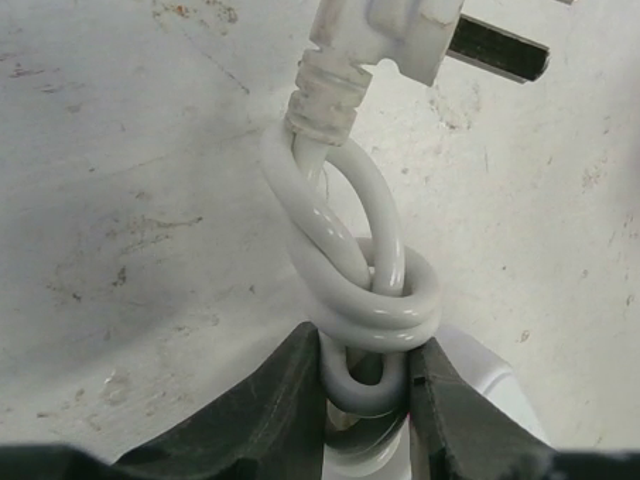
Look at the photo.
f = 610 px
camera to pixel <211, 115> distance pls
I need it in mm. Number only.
170
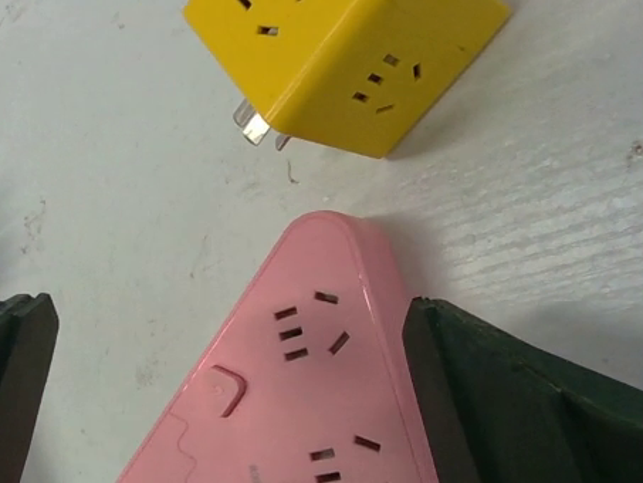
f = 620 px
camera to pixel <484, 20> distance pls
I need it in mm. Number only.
179
